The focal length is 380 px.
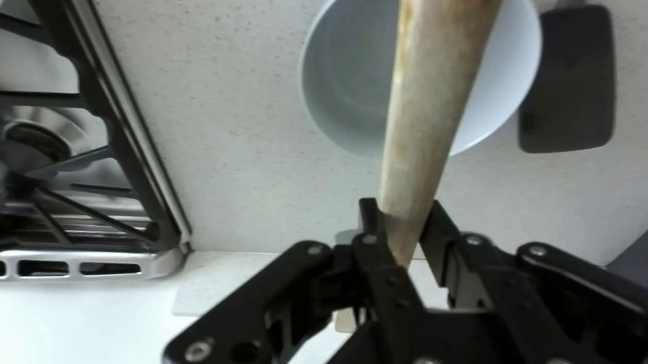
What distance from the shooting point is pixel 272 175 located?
0.472m

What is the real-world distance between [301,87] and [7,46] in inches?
11.42

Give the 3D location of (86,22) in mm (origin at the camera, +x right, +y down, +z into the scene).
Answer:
(-197, -133, 317)

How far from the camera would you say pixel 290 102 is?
1.269ft

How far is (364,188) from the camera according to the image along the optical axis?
487 mm

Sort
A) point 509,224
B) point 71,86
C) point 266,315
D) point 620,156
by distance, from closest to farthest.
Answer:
point 266,315 → point 71,86 → point 620,156 → point 509,224

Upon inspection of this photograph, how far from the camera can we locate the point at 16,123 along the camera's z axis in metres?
0.432

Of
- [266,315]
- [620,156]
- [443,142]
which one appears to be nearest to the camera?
[266,315]

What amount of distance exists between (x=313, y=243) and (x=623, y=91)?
0.395 metres

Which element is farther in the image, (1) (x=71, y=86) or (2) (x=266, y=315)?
(1) (x=71, y=86)

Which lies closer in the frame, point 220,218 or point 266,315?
point 266,315

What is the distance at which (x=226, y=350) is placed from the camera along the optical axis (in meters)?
0.081

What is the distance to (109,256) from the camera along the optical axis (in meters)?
0.534

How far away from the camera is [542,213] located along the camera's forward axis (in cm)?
51.3

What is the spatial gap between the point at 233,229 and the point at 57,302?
27.9 cm

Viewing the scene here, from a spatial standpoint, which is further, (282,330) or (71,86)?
(71,86)

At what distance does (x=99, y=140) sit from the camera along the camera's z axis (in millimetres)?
452

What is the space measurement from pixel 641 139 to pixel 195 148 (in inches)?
19.53

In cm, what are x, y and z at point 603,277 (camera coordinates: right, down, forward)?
(7.8, 2.7, 10.4)

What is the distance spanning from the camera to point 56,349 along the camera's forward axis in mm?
522

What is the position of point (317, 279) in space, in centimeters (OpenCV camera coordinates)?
(-0.2, 2.9, 11.3)

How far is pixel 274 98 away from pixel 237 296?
0.310 meters

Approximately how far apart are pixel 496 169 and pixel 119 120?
0.416 meters
